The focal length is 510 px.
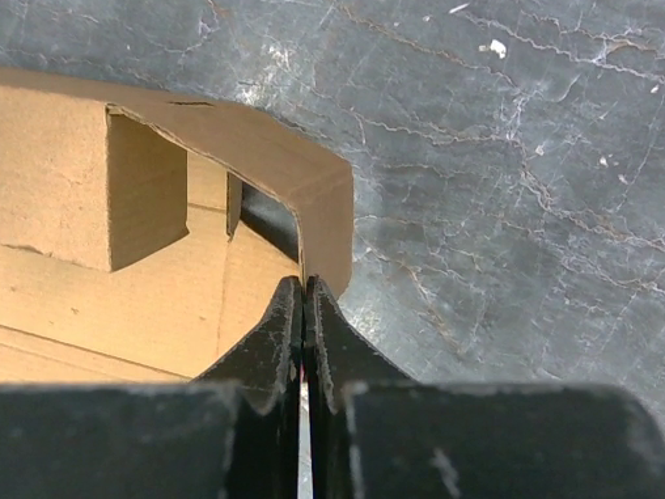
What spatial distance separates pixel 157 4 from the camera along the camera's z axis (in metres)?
0.228

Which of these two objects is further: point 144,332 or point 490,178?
point 144,332

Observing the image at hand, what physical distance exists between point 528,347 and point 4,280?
267 mm

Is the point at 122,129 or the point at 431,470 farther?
the point at 122,129

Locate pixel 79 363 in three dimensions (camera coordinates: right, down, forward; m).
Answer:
(-0.136, 0.061, 0.271)

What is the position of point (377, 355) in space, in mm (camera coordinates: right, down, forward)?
(8, 19, 92)

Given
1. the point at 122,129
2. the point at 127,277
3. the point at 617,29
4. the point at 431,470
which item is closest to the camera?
the point at 431,470

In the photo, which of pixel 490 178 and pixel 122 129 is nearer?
pixel 122 129

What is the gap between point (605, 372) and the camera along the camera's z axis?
0.235m

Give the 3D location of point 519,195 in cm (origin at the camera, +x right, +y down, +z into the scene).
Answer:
(8.0, -2.3, 22.3)

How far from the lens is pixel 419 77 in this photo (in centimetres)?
21.8

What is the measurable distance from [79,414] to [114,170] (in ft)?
0.405

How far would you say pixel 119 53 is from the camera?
236 millimetres

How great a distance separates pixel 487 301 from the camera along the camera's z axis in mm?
236

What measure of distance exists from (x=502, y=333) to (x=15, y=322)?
252 mm

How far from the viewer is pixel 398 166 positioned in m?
0.228

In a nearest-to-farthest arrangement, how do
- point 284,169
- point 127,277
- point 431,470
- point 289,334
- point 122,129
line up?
point 431,470 < point 289,334 < point 122,129 < point 284,169 < point 127,277

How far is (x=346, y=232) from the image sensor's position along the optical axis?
0.207 m

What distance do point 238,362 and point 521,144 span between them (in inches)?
6.84

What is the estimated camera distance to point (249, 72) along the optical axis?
0.228 m

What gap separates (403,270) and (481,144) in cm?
6.5

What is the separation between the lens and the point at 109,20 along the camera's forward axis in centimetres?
23.3

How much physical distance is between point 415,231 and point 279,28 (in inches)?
4.29
